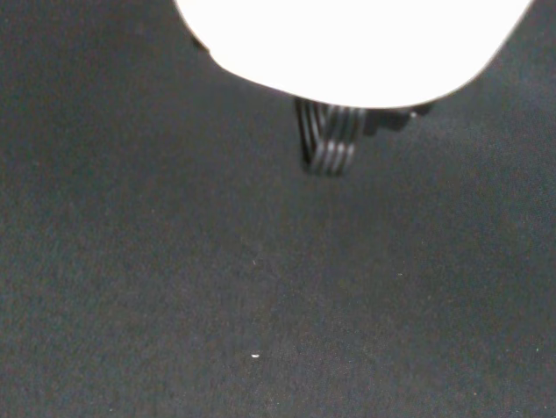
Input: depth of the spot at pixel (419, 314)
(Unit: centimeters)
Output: 22.4
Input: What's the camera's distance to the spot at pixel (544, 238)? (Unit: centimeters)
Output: 22.1
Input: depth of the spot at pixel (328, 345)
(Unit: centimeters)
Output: 22.6
